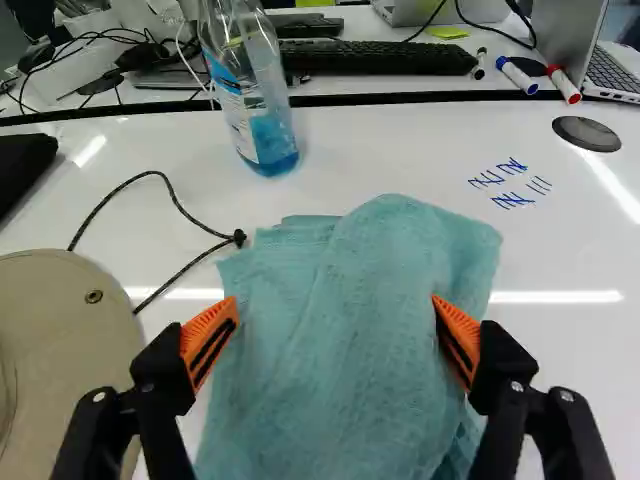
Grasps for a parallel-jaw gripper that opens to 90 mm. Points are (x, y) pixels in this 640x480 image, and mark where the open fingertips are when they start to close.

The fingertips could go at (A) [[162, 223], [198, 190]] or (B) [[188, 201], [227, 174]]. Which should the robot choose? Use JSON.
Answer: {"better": "A", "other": "finger_hits_object"}

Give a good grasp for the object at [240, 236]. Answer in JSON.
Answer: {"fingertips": [[167, 213], [193, 195]]}

